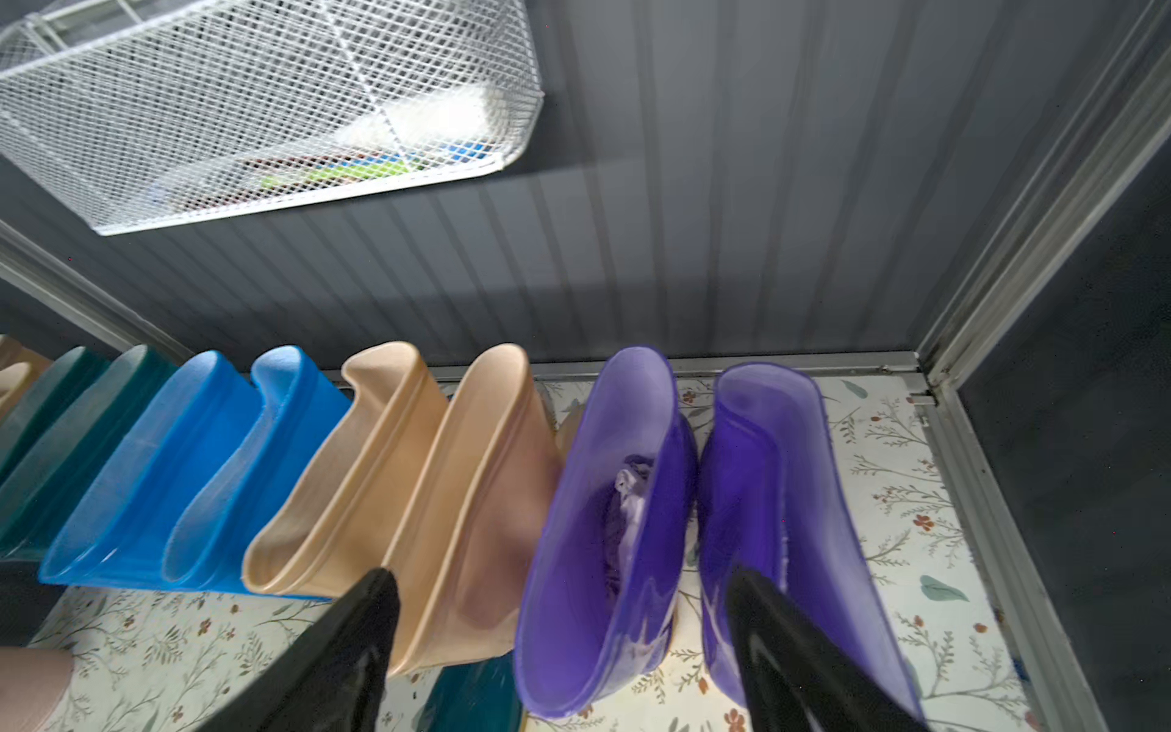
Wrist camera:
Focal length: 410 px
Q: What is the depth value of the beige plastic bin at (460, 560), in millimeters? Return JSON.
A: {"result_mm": 210}
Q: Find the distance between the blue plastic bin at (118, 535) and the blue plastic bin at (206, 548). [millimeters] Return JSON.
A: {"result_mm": 94}
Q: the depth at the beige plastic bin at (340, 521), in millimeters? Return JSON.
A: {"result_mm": 238}
